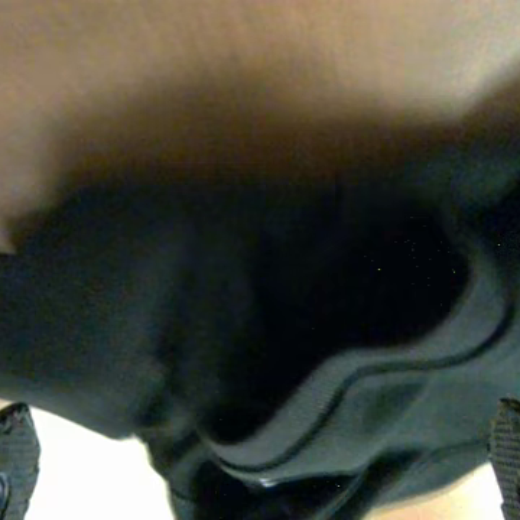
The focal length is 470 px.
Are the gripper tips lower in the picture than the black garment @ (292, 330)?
yes
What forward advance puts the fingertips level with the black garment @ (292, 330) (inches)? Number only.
3
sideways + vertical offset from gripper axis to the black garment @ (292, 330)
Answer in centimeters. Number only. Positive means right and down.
[+1, +4]
